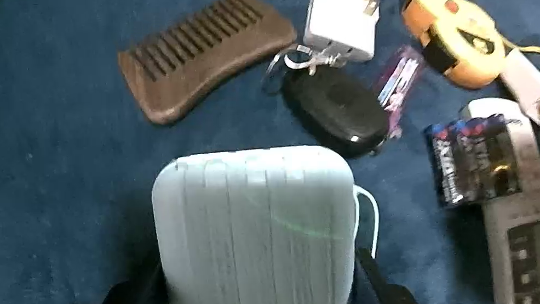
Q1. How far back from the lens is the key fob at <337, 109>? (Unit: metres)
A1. ~0.153 metres

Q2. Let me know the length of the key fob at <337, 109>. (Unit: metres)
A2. ~0.052 metres

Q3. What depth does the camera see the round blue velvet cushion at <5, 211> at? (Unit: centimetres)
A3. ~12.8 centimetres

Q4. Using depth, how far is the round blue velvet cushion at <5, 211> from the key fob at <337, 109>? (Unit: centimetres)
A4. ~16.7 centimetres

